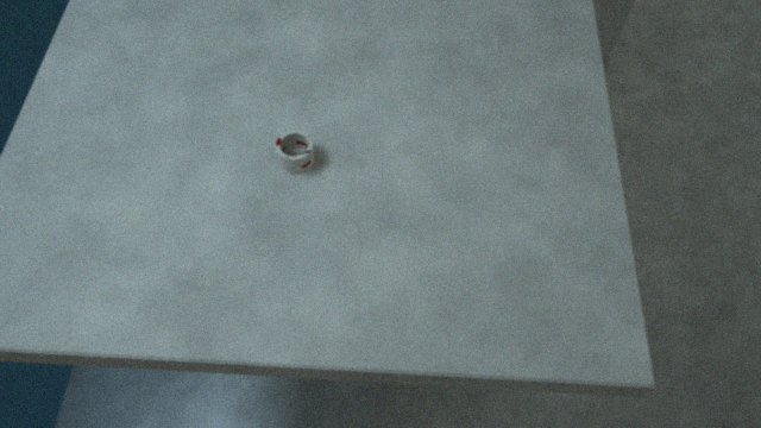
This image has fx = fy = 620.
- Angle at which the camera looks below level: 60°
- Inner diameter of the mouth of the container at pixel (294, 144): 2.3 cm
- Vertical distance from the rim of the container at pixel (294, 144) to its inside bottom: 1.9 cm
